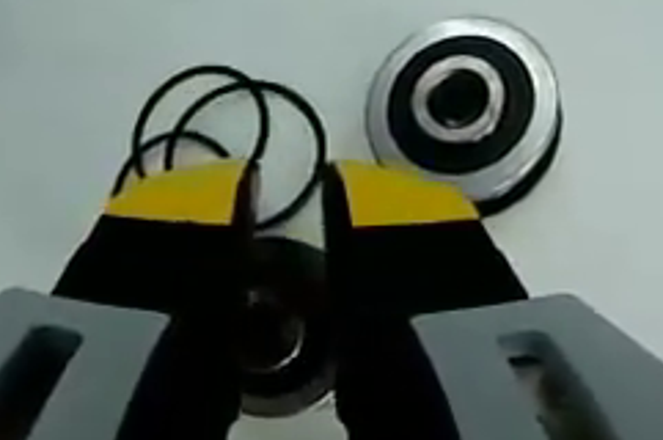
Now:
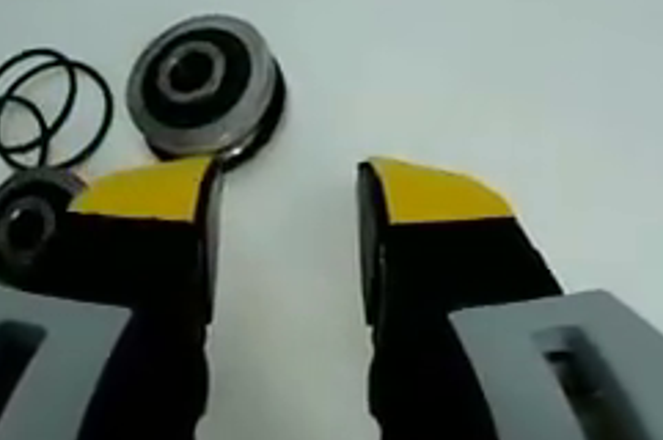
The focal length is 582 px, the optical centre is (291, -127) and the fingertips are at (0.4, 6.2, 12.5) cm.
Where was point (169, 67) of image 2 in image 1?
[426, 91]
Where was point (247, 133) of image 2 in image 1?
[520, 173]
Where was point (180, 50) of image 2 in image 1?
[439, 68]
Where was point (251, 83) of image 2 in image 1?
[534, 117]
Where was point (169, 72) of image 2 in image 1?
[427, 99]
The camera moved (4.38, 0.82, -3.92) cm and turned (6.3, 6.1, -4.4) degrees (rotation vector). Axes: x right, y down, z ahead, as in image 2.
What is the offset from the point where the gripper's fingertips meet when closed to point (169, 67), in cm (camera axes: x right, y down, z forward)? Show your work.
In image 1: (426, 91)
Lens distortion: noticeable, but triangulation still works here
Without the rotation = (426, 91) rotated by (-6.3, -6.1, 4.4) degrees = (347, 171)
Shift in x = 347 - 169 = 178 px
Pixels from centre = 347 - 291 = 56 px
Depth = (focal length * move right - pixels from centre * move ahead) / shift = (582 * 4.38 - 56 * (-3.92)) / 178 = (2549.16 - (-219.52)) / 178 = 2768.68 / 178 = 15.6 cm
Right of the camera ≈ -3.4 cm
Down from the camera ≈ 5.5 cm
From the fingertips = (right, down, depth) - fingertips = (-3.4, 5.5, 15.6) - (0.4, 6.2, 12.5) = (-3.8, -0.7, 3.1) cm
Between the fingers? no
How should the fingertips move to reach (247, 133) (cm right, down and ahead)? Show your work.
In image 1: (520, 173)
Lens distortion: too large to triangulate
Estimated depth ≈ 13.3 cm
Right of the camera ≈ -1.1 cm
Down from the camera ≈ 6.4 cm
From the fingertips = (right, down, depth) - fingertips = (-1.1, 6.4, 13.3) - (0.4, 6.2, 12.5) = (-1.5, 0.2, 0.8) cm
Between the fingers? maybe
